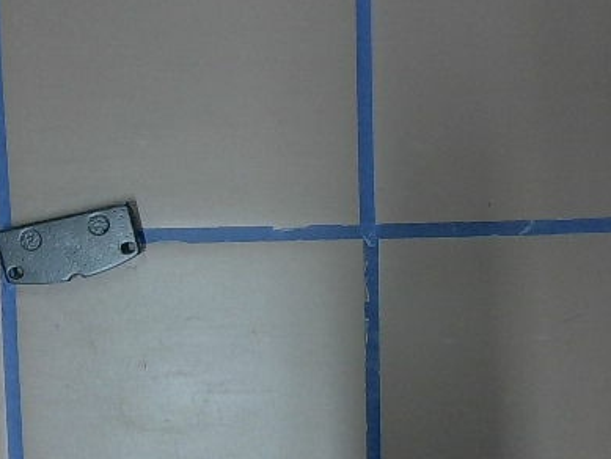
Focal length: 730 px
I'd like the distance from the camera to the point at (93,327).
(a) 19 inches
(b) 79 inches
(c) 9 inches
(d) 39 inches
(a) 19 inches
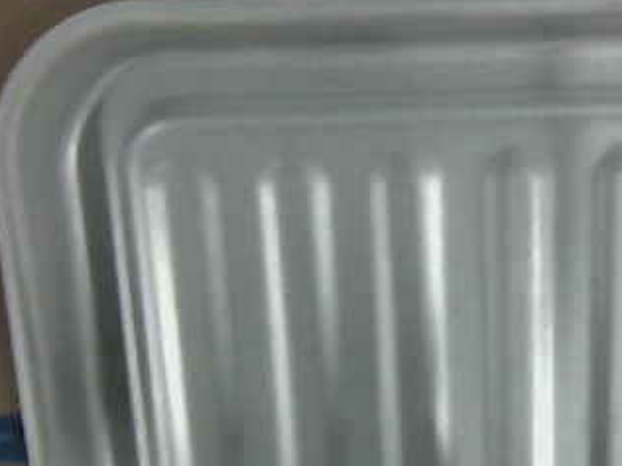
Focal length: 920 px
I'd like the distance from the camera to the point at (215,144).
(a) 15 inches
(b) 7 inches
(b) 7 inches
